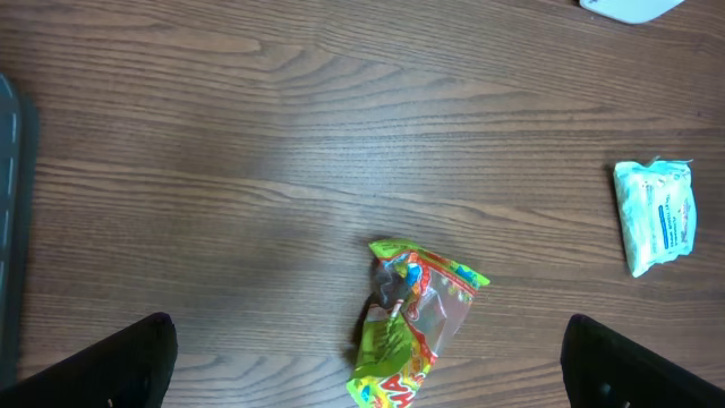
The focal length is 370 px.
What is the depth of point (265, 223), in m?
0.334
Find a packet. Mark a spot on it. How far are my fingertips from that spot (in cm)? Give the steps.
Where the fingertips would meet: at (360, 335), depth ≈ 9.5 cm
Packet: at (658, 213), depth ≈ 38.7 cm
Forward = object depth − fingertip depth = 38.7 − 9.5 = 29.2 cm
Right of the fingertips ≈ 31.4 cm
Down from the fingertips ≈ -2.5 cm
Straight-line distance = √(forward² + right² + down²) = √(29.2² + 31.4² + (-2.5)²) = 43.0 cm
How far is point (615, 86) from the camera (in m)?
0.398
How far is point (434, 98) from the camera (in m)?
0.358
